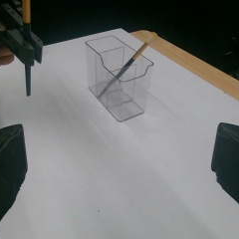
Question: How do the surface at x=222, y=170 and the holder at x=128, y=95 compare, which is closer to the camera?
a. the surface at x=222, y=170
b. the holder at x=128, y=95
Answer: a. the surface at x=222, y=170

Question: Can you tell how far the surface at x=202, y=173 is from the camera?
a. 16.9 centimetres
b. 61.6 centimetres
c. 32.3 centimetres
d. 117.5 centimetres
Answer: c. 32.3 centimetres

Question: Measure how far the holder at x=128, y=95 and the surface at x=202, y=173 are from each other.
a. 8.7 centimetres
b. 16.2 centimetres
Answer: b. 16.2 centimetres

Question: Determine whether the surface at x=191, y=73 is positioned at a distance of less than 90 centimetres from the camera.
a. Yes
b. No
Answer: a. Yes

